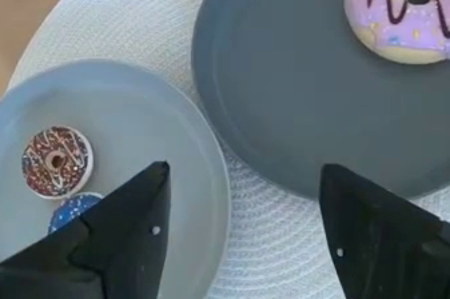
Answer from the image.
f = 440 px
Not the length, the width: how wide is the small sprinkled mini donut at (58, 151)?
Maybe 1.9 in.
